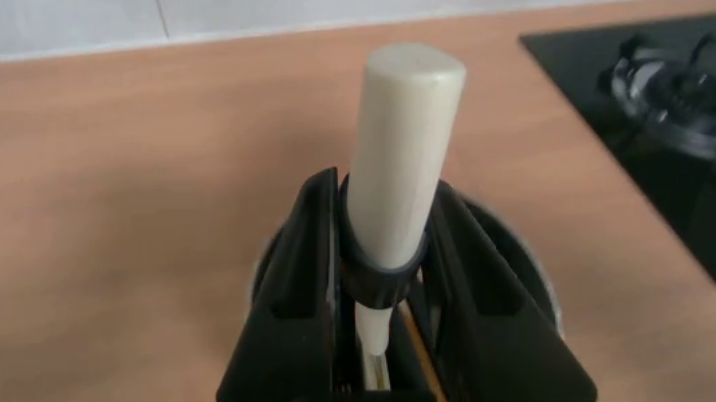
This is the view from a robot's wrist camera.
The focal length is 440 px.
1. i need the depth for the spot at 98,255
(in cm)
40.4
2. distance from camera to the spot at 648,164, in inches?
19.2
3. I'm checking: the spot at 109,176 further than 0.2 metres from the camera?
Yes
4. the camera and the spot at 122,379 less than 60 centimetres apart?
Yes
